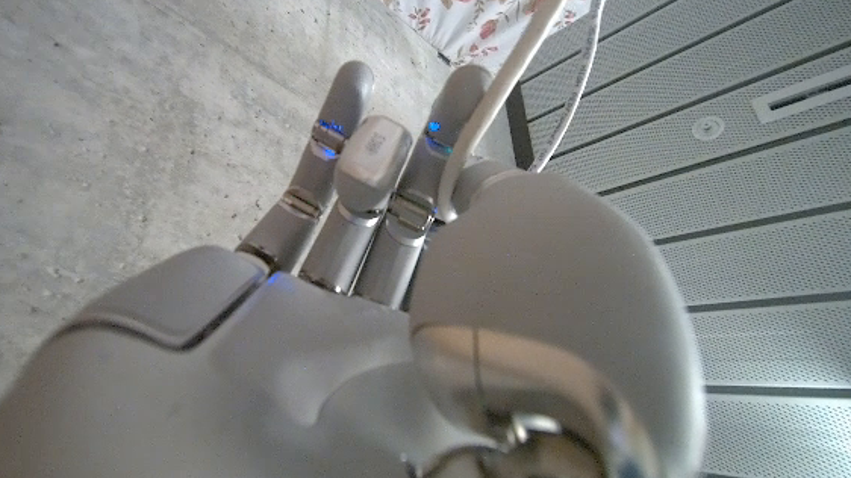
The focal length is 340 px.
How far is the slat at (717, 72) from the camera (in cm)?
114.7
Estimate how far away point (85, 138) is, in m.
0.386
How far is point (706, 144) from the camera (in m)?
1.044
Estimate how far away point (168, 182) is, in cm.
43.9
